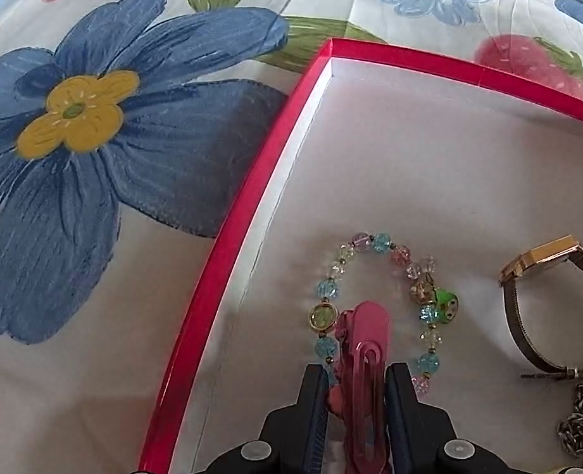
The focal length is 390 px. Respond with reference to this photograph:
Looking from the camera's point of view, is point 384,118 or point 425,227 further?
point 384,118

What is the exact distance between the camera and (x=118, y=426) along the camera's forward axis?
0.116 m

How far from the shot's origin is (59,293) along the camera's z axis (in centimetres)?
14.4

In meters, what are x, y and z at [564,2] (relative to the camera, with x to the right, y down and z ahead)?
(0.296, -0.288, 0.313)

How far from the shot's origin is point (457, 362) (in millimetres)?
131

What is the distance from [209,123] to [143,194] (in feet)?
0.168

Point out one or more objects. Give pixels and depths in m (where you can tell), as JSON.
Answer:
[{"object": "pink hair clip", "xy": [364, 357], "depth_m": 0.116}, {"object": "beaded bracelet", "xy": [416, 281]}, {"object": "red box", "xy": [483, 66]}]

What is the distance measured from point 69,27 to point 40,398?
0.287 m

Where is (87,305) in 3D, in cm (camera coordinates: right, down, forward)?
(-8.3, 2.5, 14.1)

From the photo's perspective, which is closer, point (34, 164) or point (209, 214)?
point (209, 214)

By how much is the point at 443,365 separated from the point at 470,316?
0.025 m

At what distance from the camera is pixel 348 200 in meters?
0.177

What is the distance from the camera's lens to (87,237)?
160mm

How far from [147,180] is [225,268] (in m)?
0.070

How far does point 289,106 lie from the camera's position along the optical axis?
180mm

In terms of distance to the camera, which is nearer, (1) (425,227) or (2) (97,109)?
(1) (425,227)

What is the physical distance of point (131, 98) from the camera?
209mm

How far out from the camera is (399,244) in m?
0.162
